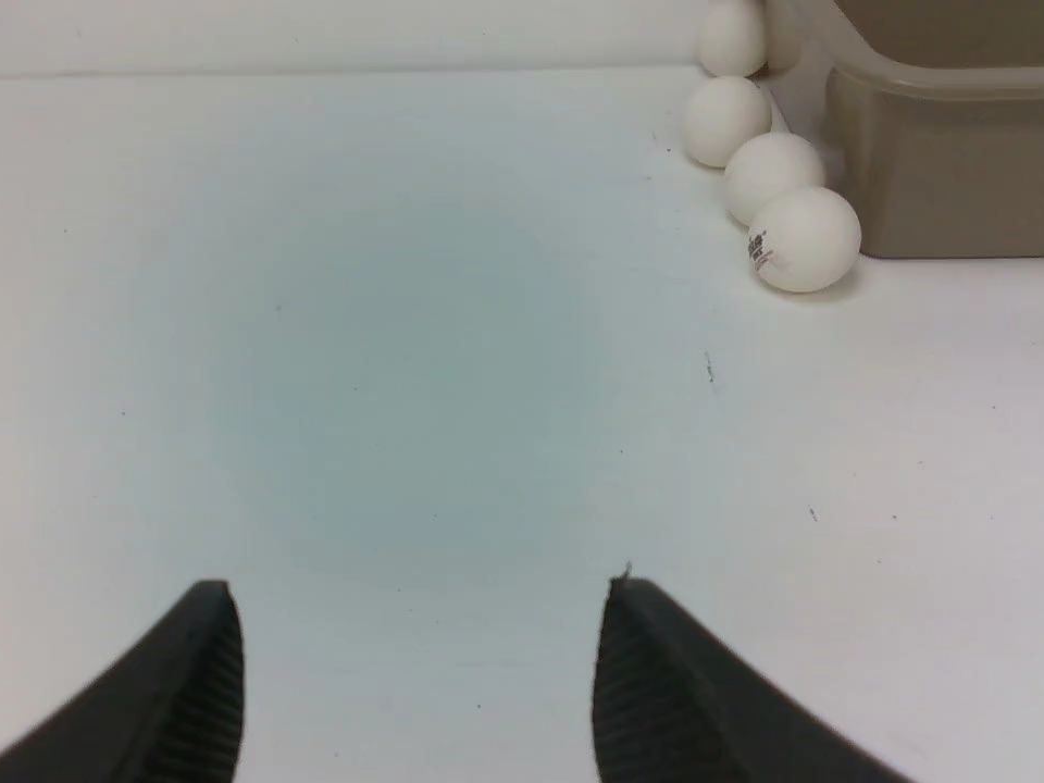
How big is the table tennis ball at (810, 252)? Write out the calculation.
Physical span: about 3.7 cm
Endpoints: (782, 196), (827, 285)
Apparent span = sqrt((827 - 782)^2 + (285 - 196)^2) = 100 px
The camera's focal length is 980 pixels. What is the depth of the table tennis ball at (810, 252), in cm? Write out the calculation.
Depth = focal length * physical span / apparent span = 980 * 3.7 / 100 = 36.3 cm
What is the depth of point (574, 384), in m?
0.343
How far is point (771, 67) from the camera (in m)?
0.491
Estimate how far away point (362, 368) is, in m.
0.354
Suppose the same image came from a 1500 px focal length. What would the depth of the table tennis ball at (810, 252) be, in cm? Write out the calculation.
Depth = focal length * physical span / apparent span = 1500 * 3.7 / 100 = 55.5 cm
